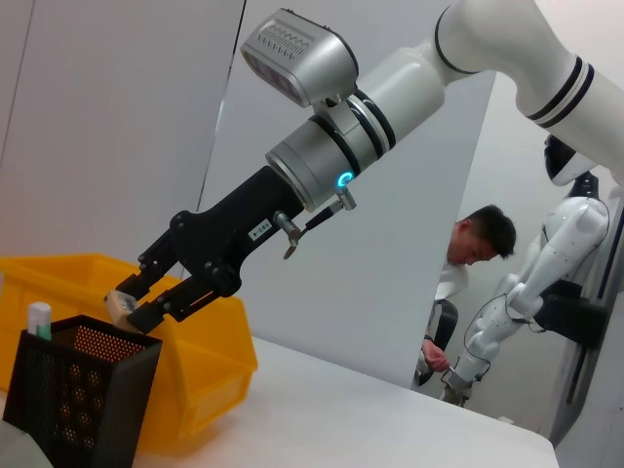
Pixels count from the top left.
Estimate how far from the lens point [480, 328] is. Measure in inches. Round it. 79 in
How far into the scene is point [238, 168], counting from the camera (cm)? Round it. 95 cm
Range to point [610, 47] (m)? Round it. 2.36 m
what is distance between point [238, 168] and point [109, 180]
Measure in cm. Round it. 25 cm
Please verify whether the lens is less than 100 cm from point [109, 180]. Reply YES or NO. YES
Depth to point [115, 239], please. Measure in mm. 780 mm
